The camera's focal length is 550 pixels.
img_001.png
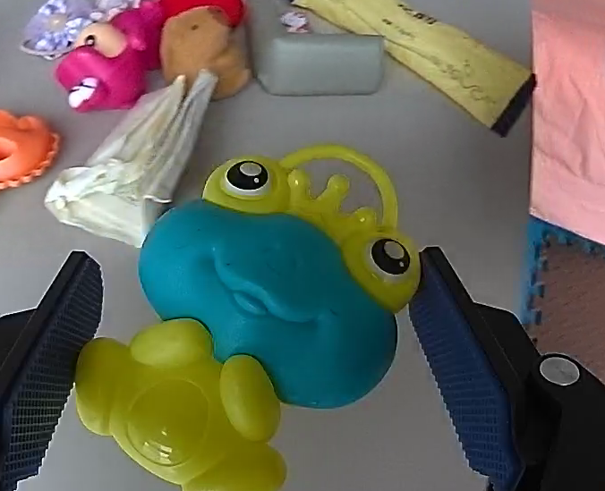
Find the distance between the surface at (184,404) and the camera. The depth is 9.2cm.
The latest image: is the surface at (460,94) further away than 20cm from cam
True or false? true
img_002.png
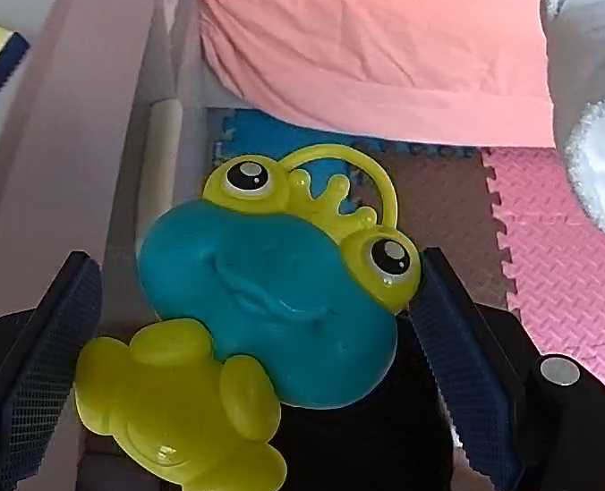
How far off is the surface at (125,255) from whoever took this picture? 52.0cm.
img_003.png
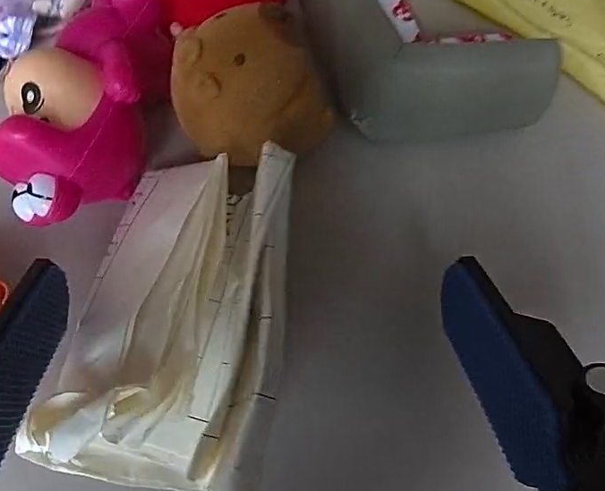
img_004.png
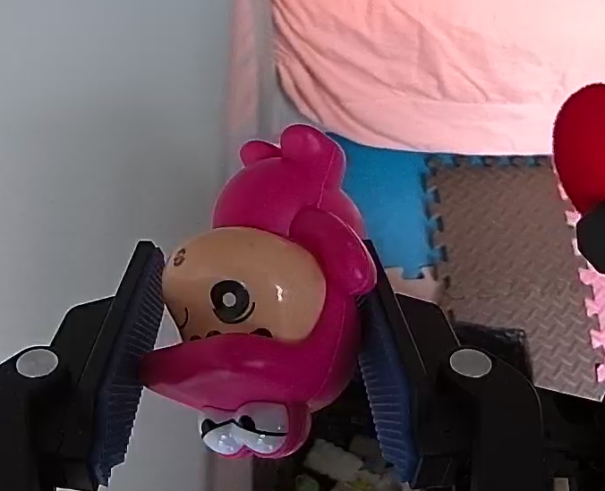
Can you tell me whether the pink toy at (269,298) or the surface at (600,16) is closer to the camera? The closer one is the pink toy at (269,298).
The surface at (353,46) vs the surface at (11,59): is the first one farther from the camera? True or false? true
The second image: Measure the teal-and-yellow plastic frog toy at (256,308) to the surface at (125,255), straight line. About 45.3cm apart.
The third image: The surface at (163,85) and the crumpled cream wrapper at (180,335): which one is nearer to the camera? Going with the crumpled cream wrapper at (180,335).
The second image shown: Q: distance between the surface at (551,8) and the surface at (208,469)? 14.7cm or so.
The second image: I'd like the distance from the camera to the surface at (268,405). The surface at (268,405) sits about 9.3cm away.
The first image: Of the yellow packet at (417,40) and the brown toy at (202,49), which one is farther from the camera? The farther one is the yellow packet.
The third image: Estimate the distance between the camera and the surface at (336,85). Somewhere near 14.6cm.
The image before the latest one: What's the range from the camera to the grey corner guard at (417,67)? 12.4cm, roughly.
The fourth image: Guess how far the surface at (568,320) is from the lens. I'd estimate 93.5cm.
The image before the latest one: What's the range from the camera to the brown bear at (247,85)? The camera is 11.3cm from the brown bear at (247,85).
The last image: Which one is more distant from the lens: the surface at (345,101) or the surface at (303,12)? The surface at (345,101) is deeper.
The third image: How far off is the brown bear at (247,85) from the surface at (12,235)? Around 7.8cm, point to point.
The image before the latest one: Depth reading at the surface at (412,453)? Around 12.2cm.
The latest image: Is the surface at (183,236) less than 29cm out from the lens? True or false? true
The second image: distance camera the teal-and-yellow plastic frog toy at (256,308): About 9.7cm.
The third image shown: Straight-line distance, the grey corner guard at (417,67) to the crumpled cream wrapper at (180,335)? ~8.0cm
